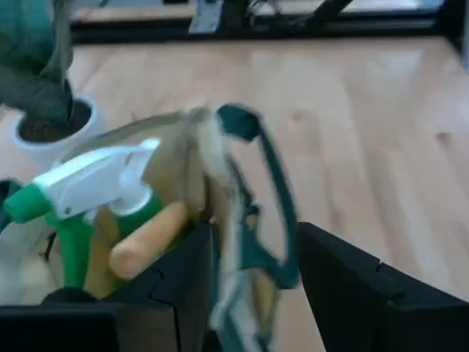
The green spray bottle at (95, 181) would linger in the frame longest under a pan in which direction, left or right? left
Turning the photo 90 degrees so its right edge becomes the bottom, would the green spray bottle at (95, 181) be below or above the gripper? above
